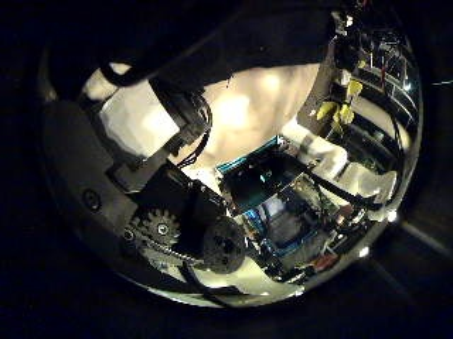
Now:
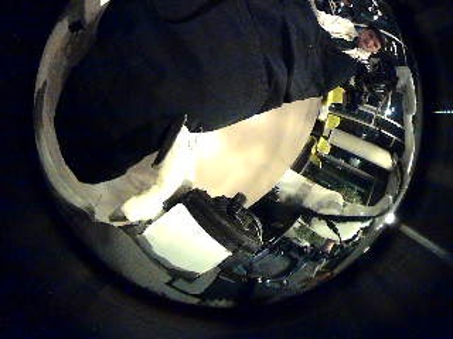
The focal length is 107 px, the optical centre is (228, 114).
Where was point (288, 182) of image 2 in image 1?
[293, 134]
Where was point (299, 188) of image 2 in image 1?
[303, 139]
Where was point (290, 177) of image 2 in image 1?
[296, 129]
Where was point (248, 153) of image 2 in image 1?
[240, 94]
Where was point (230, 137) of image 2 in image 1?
[225, 83]
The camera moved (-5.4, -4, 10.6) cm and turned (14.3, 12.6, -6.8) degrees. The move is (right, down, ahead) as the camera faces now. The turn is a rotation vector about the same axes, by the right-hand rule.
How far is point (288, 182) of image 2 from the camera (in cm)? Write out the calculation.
Same point in image 1: (293, 134)
Lens distortion: too large to triangulate
Depth by eye ≈ 33.6 cm
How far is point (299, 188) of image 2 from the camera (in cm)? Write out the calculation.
Same point in image 1: (303, 139)
Lens distortion: too large to triangulate
Depth by eye ≈ 29.5 cm
